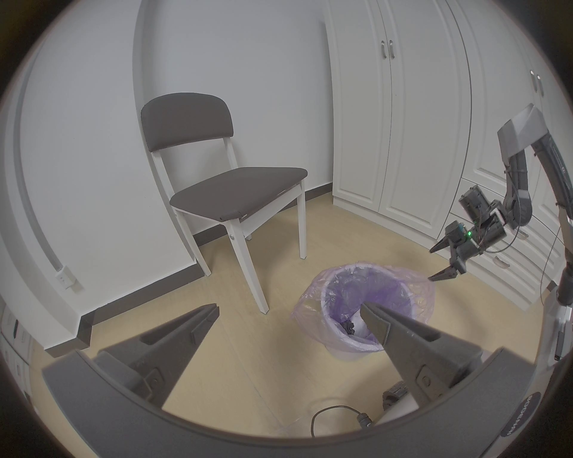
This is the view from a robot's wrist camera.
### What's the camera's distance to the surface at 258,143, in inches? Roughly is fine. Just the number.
35

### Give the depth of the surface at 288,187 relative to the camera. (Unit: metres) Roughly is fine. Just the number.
0.43

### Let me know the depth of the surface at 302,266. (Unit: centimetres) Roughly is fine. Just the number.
73

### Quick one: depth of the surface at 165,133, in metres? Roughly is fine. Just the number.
0.38

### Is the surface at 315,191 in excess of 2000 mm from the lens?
Nope

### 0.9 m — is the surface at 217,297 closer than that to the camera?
Yep

